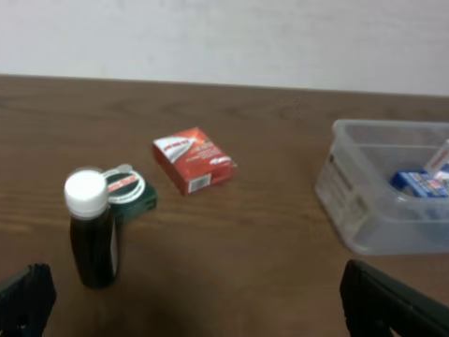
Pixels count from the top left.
<question>If the gripper swept sideways toward the green packet near (133, 193), which of its sides, right or left, would the gripper reach first, as seen from the camera?</question>
<answer>right</answer>
<question>Does the white cap near (85, 190) fail to be farther from the camera than the green packet near (133, 193)?</question>
<answer>yes</answer>
